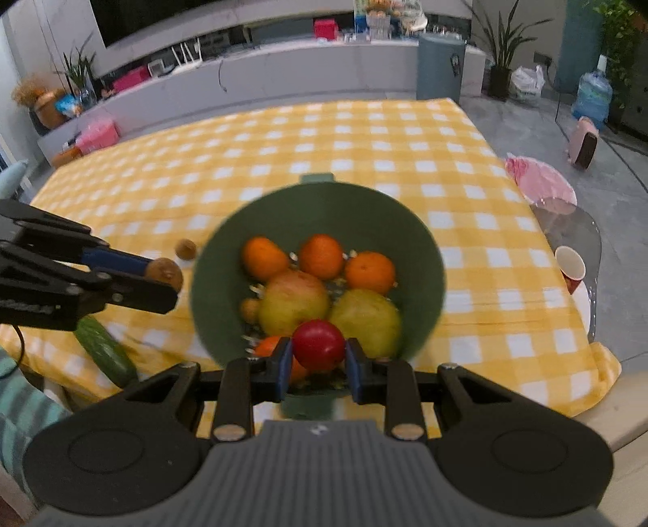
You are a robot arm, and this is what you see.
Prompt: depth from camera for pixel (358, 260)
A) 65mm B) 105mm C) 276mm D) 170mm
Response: C

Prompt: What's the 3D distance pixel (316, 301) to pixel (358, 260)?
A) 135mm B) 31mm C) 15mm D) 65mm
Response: D

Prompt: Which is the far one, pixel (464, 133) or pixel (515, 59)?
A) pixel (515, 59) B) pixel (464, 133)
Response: A

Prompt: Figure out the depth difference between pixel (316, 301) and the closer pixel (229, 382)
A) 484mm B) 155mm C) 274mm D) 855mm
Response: B

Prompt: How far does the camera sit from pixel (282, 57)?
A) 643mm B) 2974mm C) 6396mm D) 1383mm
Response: D

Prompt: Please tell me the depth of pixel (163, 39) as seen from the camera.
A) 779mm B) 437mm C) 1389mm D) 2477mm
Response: C

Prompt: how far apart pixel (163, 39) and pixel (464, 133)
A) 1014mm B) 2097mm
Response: B

